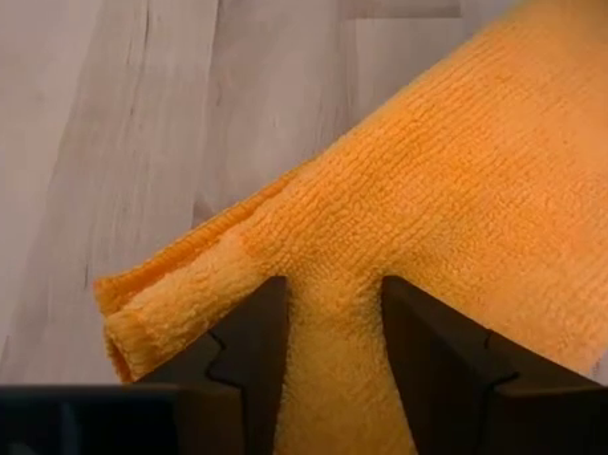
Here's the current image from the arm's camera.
vertical aim offset for the towel at column 329, row 326, gripper frame	0.6 cm down
left/right shift for the towel at column 329, row 326	0.3 cm to the left
